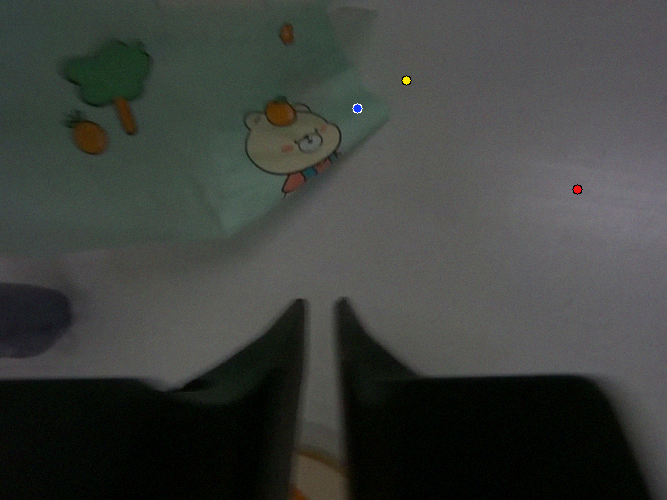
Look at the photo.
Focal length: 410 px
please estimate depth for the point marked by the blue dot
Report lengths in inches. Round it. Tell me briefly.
13 inches from the camera.

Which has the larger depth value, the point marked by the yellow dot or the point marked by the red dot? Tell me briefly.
The point marked by the yellow dot, I'd say.

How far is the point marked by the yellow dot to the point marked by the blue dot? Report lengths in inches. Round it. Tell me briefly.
Roughly 2 inches in a straight line.

